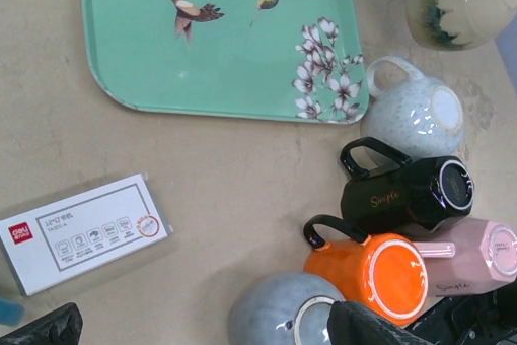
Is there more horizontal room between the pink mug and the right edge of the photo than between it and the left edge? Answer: no
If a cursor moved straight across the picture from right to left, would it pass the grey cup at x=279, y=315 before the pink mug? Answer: no
